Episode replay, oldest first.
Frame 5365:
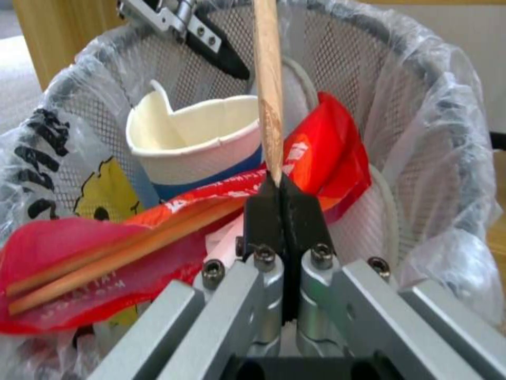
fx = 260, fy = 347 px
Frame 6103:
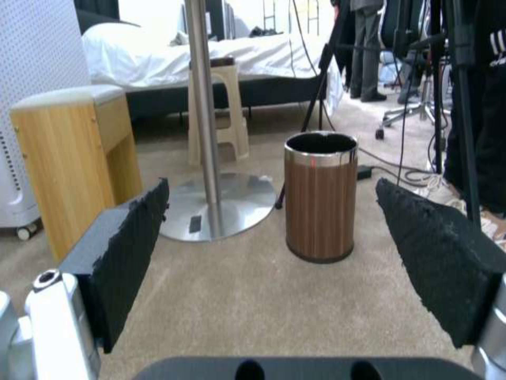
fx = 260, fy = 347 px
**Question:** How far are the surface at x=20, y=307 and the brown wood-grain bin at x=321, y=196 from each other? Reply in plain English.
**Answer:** It comes to 88.0 cm.

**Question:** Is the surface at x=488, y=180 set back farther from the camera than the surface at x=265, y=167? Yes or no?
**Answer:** No

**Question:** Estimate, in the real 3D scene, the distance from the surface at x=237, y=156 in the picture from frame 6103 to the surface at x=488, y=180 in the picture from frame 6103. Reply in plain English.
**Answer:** Roughly 120.3 cm in a straight line.

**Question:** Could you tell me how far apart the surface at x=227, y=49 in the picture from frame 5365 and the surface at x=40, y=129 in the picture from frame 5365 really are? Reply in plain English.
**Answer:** Around 13.3 cm, point to point.

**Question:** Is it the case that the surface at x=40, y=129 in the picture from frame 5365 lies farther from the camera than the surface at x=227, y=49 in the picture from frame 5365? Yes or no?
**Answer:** No

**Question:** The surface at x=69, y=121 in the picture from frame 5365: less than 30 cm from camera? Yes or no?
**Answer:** Yes

